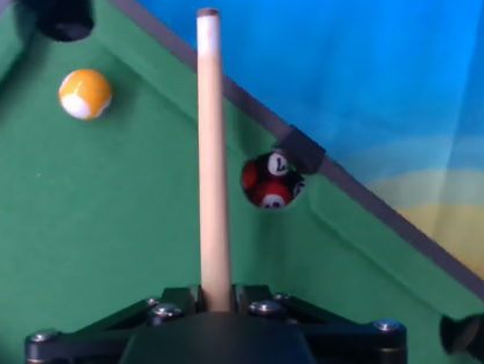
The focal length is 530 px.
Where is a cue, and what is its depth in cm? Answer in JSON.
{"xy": [213, 153], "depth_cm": 17.6}
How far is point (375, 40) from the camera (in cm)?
32.3
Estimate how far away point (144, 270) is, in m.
0.298
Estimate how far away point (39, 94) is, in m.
0.272
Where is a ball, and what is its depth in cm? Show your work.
Position in the image: (85, 93)
Opposite edges: (67, 76), (103, 112)
Size in the image = √((103 − 67)² + (112 − 76)²) = 51 px
True size ≈ 2.4 cm
Depth = focal length × true size ÷ size in the image = 530 × 2.4 ÷ 51 = 24.9 cm
